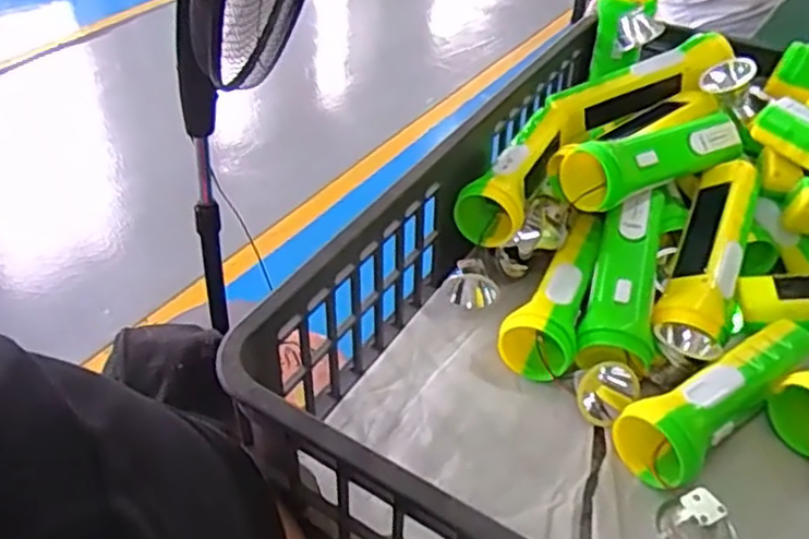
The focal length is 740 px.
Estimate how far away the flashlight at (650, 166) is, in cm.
58.3
